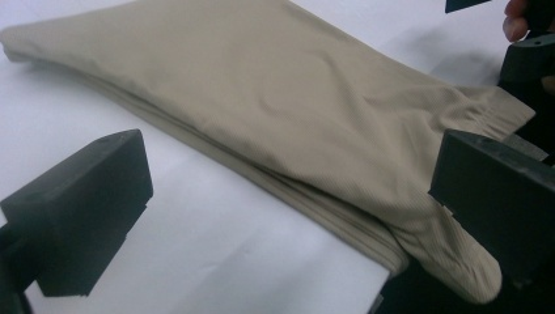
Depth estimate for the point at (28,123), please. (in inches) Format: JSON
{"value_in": 6.1}
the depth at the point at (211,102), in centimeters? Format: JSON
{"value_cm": 18.3}
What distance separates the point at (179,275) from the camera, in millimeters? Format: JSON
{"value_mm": 125}
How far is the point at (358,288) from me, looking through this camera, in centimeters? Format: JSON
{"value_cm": 13.4}
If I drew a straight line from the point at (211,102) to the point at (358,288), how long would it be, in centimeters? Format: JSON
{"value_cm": 13.6}
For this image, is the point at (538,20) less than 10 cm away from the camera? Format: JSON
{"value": false}
